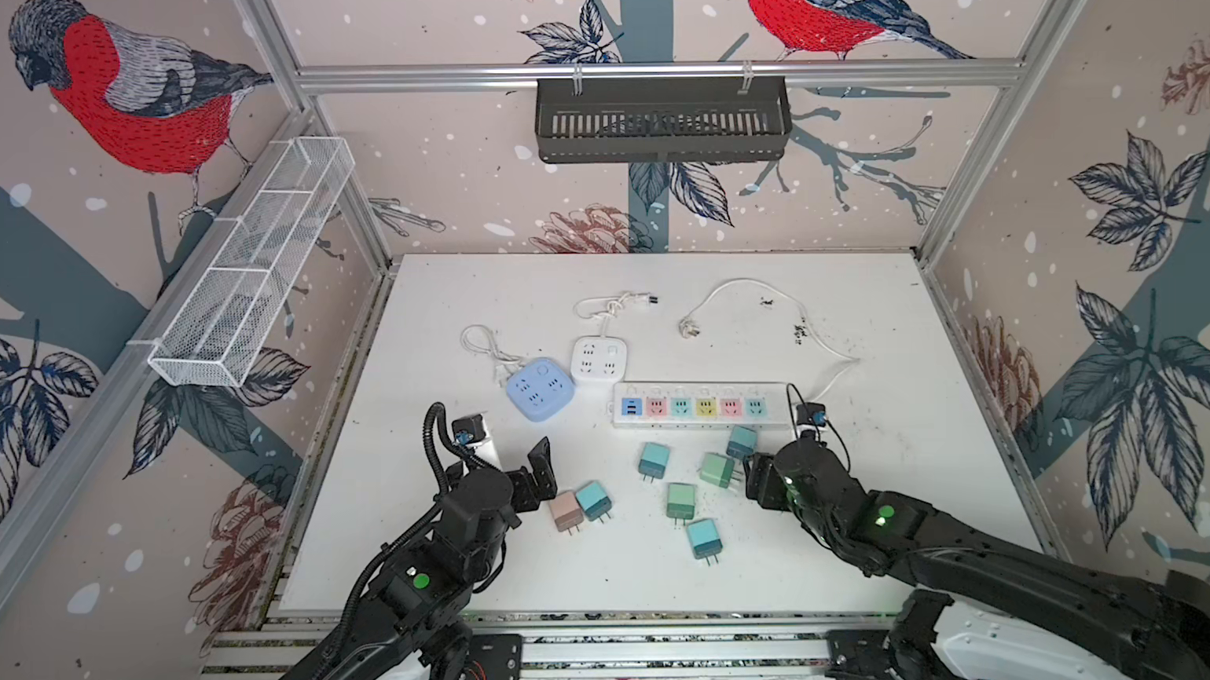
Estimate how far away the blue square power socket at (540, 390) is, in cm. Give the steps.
Opposite edges: (519, 412), (561, 369)
Real size ≈ 10.4 cm
Size in pixels = sqrt((561 - 519)^2 + (412 - 369)^2) = 60 px
Focal length ≈ 570 px
Depth = focal length * real size / size in pixels = 570 * 10.4 / 60 = 98.8 cm
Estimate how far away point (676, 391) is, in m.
0.987
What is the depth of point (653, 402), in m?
0.974
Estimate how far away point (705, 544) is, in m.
0.827
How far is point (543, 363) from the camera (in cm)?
104.0
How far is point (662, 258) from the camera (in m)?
1.282
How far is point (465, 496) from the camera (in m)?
0.597
